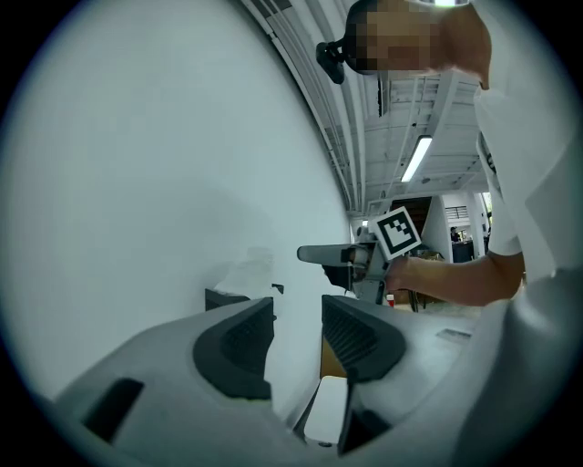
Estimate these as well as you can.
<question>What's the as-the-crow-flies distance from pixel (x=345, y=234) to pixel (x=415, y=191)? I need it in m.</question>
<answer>2.30</answer>
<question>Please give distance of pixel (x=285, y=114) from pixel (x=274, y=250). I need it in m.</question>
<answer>0.83</answer>
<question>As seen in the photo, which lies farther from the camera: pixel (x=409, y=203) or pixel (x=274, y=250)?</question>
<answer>pixel (x=409, y=203)</answer>
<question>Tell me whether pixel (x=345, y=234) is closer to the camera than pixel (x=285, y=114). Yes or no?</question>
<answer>no</answer>
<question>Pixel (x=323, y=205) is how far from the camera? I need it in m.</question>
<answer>1.34</answer>
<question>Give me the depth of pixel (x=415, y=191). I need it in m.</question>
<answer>2.83</answer>
